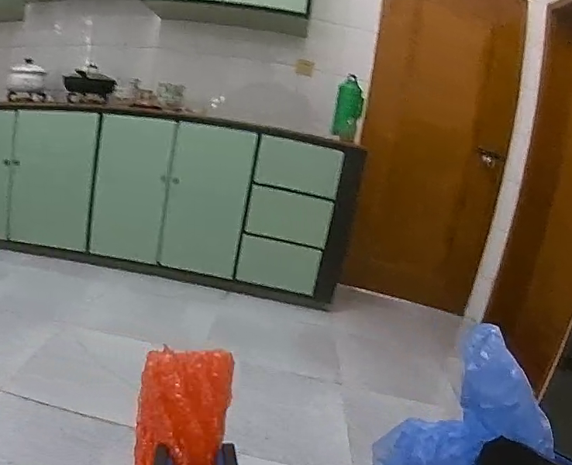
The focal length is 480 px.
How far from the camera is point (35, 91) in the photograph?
2.198 meters

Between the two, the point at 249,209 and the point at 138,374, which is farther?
the point at 249,209

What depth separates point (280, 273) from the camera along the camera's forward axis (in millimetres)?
2122

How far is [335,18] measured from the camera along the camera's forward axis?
2427 mm

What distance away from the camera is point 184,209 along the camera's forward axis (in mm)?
2069

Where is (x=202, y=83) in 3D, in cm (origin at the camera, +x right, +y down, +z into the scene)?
(-41.5, -82.3, 247.9)

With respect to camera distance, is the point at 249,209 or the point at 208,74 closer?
the point at 249,209

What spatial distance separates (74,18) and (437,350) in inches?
101.96

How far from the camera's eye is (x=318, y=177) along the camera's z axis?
2044 millimetres

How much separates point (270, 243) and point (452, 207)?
46.16 inches

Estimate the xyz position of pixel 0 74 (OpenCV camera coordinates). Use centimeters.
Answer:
(-163.8, -106.5, 242.1)

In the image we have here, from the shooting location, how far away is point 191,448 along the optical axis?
0.096 meters

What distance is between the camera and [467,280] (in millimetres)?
2703

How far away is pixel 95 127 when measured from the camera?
1998 mm

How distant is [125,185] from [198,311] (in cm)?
68.5

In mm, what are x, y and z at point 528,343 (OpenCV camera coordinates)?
(1347, 515, 2312)

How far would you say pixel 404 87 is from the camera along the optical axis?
2506 mm

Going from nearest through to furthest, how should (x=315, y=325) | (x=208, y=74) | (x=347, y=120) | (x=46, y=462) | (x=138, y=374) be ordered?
1. (x=46, y=462)
2. (x=138, y=374)
3. (x=315, y=325)
4. (x=347, y=120)
5. (x=208, y=74)

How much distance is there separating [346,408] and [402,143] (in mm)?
1645

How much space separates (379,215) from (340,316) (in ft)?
2.400

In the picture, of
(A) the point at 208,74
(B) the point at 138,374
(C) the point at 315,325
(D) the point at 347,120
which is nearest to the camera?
(B) the point at 138,374

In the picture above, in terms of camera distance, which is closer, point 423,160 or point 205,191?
point 205,191

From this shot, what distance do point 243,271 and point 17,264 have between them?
105.8 centimetres
